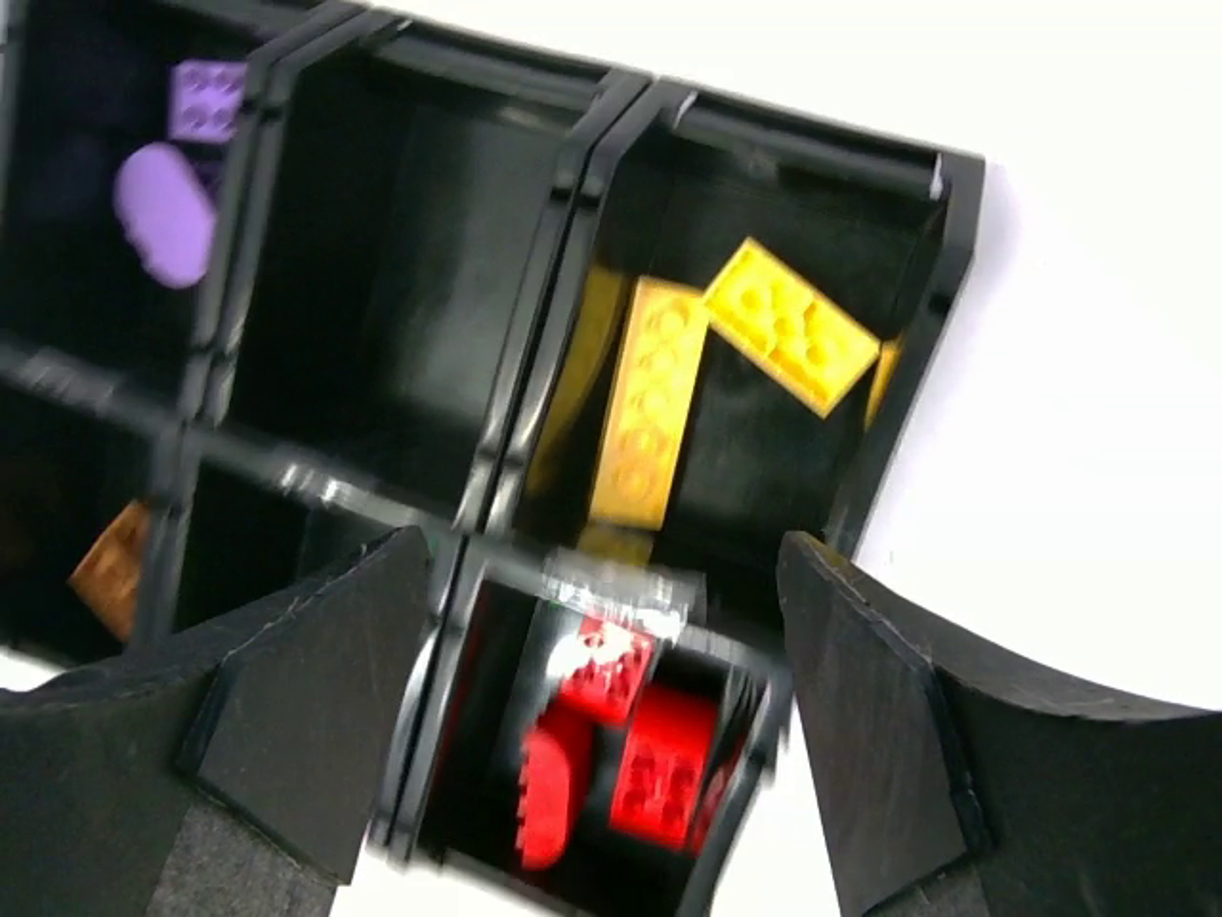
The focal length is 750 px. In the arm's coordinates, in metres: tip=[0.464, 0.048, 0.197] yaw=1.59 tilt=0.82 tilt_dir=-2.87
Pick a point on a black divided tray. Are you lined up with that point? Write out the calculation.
Black divided tray: pixel (447, 201)
Spot straight below the gripper: (725, 465)
Gap right in the image ≈ -0.122 m
Gap up in the image ≈ 0.114 m
Image right, in the arm's axes = (cos(yaw), sin(yaw)) = (cos(1.59), sin(1.59)) = (-0.019, 1.000)
Image up, in the arm's axes = (-sin(yaw), cos(yaw)) = (-1.000, -0.019)
Move = gap right × image right + gap up × image up = -0.122 × (-0.019, 1.000) + 0.114 × (-1.000, -0.019) = (-0.112, -0.124) m
New position = tip + move = (0.464, 0.048) + (-0.112, -0.124) = (0.352, -0.076) m
Length of the move = √((-0.112)² + (-0.124)²) = 0.167 m
Lined up (within 0.02 m)? 0.167 ≥ 0.02, so no
